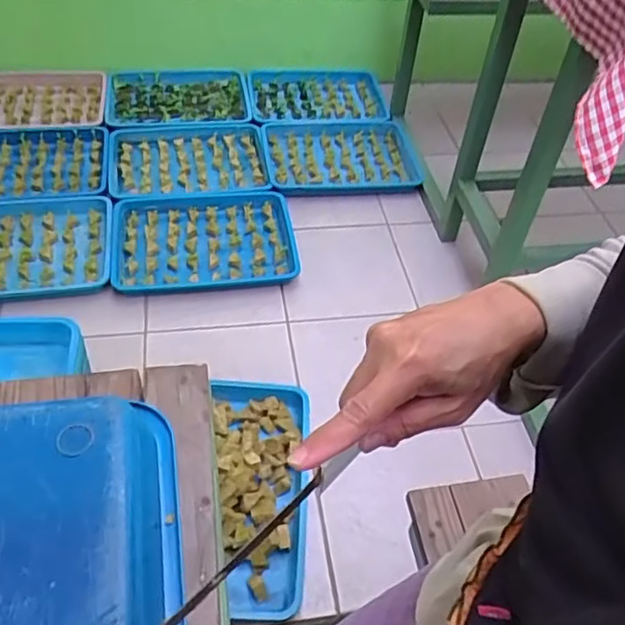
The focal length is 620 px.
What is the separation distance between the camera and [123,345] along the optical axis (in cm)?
126.1

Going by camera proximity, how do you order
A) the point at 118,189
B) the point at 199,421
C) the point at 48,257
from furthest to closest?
the point at 118,189, the point at 48,257, the point at 199,421

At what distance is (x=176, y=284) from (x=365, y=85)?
100.2 cm

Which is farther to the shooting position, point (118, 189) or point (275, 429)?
point (118, 189)

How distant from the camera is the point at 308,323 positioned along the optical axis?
1.322 meters

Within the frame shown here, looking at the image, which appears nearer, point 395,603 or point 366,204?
point 395,603

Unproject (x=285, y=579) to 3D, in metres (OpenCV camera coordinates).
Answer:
(-0.042, 0.418, 0.970)

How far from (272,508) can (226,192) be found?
2.747 feet

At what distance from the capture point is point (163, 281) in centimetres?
133.6

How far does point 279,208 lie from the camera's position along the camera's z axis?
1.529m

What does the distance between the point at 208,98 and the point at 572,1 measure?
1.155m

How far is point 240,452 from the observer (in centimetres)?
106.9

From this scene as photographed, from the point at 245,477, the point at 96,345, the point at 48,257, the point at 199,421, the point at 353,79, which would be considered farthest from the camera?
the point at 353,79

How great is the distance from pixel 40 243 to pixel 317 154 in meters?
0.739

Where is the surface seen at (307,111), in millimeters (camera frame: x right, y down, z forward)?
(-14, -588, 1819)

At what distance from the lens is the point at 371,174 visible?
1.631m

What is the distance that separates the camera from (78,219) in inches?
57.62

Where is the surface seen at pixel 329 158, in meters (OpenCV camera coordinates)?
(0.046, -0.418, 1.685)

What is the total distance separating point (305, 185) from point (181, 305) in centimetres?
49.0

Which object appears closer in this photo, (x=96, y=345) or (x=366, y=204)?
(x=96, y=345)

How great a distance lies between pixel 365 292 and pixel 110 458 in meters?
1.097

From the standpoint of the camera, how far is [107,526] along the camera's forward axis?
1.001ft

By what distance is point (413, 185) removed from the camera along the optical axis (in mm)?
1620
